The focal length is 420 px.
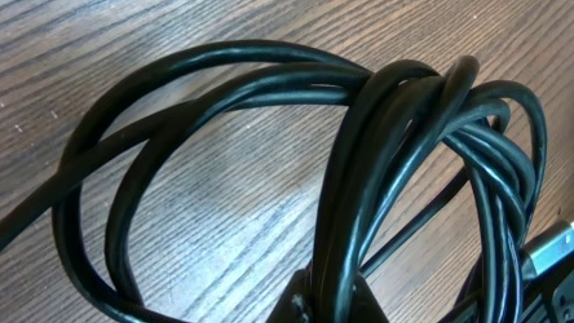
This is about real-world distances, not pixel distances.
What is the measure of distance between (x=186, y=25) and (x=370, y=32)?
95 millimetres

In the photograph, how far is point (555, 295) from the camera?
0.316m

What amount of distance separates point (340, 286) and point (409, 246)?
213 mm

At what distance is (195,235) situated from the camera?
21.4cm

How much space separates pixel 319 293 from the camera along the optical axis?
0.078 m

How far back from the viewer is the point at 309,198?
0.234m

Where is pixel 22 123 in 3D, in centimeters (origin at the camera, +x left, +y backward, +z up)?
(10.1, -17.3, 1.5)

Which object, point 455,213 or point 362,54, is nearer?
point 362,54

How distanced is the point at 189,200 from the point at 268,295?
7.4 centimetres

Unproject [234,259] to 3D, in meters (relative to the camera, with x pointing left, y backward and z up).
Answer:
(0.026, -0.225, -0.051)

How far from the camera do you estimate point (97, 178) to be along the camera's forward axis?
0.623 feet

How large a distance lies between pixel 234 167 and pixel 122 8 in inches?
3.33

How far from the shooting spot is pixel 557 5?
10.75 inches

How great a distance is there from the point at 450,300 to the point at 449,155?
116mm

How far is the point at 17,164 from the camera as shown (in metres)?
0.176

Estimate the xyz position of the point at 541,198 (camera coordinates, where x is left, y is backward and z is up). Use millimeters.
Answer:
(-208, -322, -31)

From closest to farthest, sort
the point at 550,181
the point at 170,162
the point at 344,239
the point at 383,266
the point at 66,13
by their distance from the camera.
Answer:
the point at 344,239
the point at 66,13
the point at 170,162
the point at 383,266
the point at 550,181

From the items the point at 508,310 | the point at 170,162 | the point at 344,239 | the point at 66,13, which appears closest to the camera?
the point at 344,239

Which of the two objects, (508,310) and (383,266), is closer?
(508,310)

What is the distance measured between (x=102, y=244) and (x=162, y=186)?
0.035 meters

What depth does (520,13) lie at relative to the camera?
26.0 centimetres

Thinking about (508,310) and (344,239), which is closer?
(344,239)

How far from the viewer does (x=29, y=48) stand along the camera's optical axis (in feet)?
0.548
